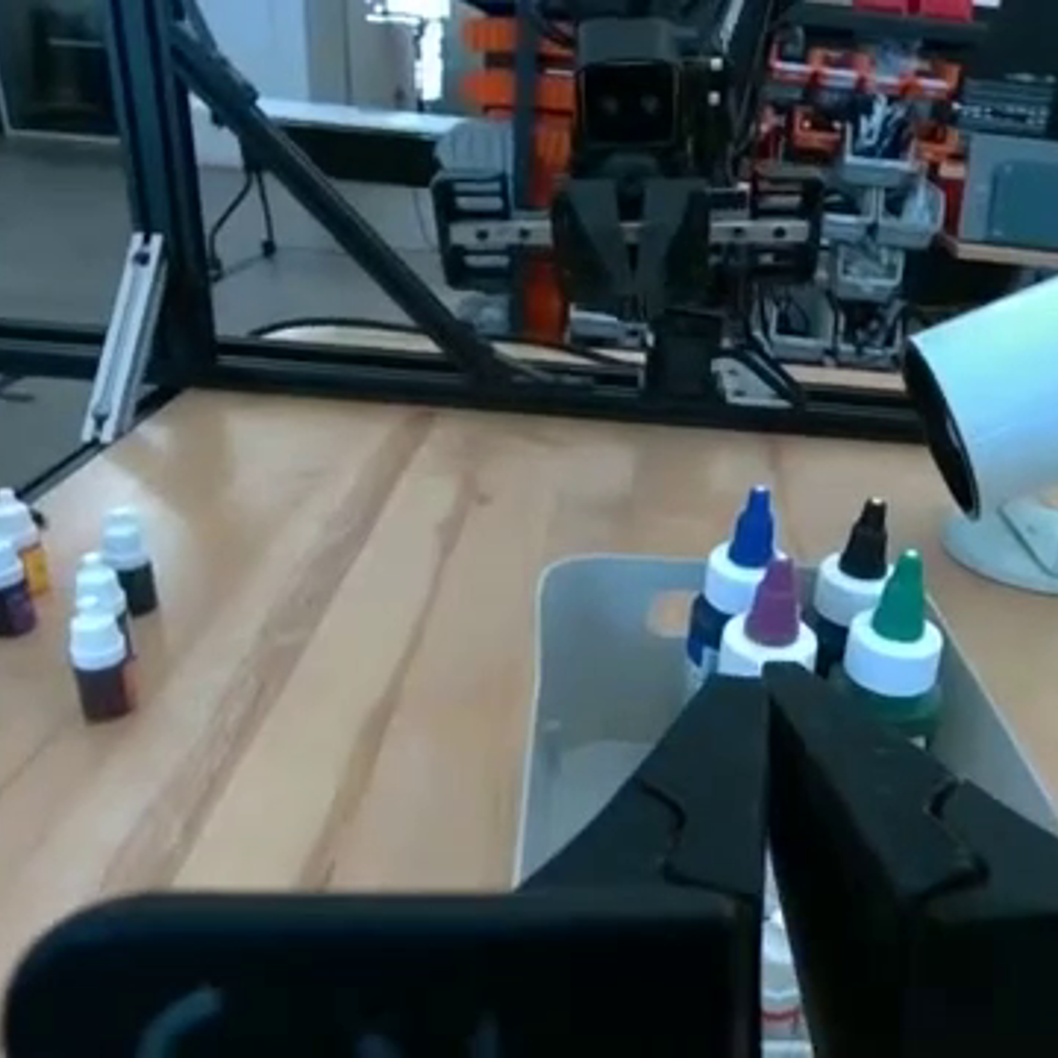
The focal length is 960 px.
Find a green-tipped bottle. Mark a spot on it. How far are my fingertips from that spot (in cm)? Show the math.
Where the fingertips would meet: at (761, 694), depth ~ 10.9 cm
Green-tipped bottle: at (894, 642), depth ~ 27.4 cm
Ahead = object depth - fingertip depth = 27.4 - 10.9 = 16.5 cm
Right of the fingertips ~ 5.4 cm
Down from the fingertips ~ 1.3 cm
Distance = sqrt(ahead**2 + right**2 + down**2) = sqrt(16.5**2 + 5.4**2 + 1.3**2) = 17.4 cm
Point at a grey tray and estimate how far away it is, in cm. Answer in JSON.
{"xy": [609, 680], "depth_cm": 35.7}
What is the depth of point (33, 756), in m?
0.339
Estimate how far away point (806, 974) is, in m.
0.086
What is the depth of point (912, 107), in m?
2.071
